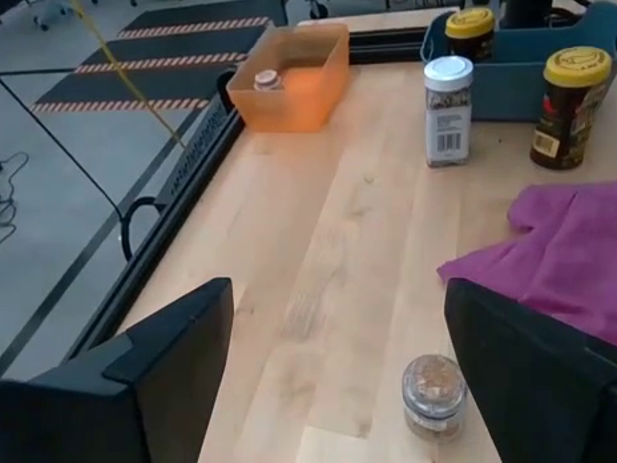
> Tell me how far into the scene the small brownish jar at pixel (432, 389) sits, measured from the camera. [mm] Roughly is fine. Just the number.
258
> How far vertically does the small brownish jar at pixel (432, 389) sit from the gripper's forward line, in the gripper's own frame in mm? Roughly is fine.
down 124
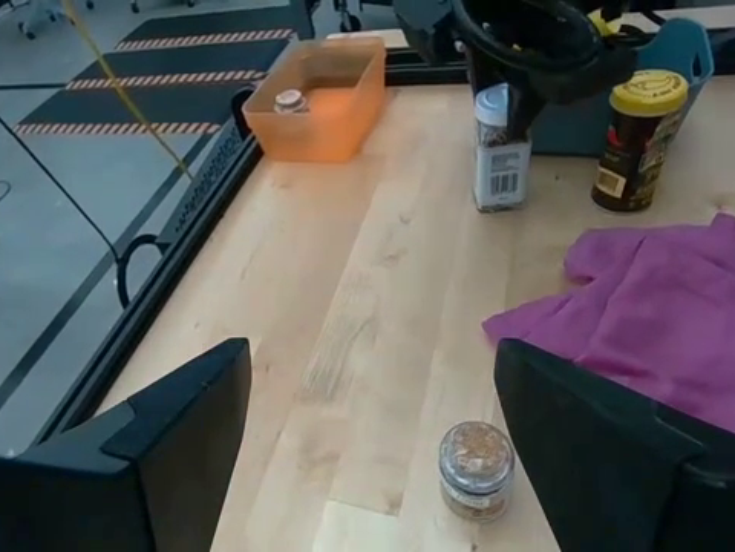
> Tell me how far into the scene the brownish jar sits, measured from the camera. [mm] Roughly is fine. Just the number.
258
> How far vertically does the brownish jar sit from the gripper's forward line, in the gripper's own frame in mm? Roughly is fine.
down 124
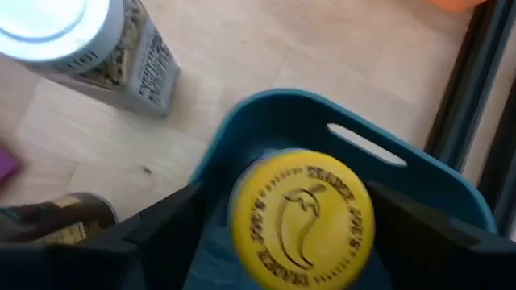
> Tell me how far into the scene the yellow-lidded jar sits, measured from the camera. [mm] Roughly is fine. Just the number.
84
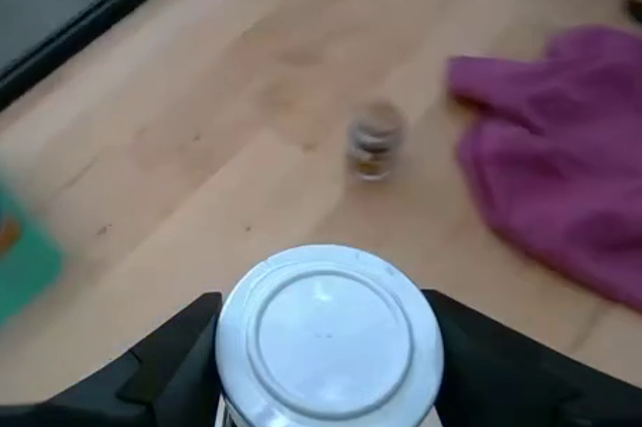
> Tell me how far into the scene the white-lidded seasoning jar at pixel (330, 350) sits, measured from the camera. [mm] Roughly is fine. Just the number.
85
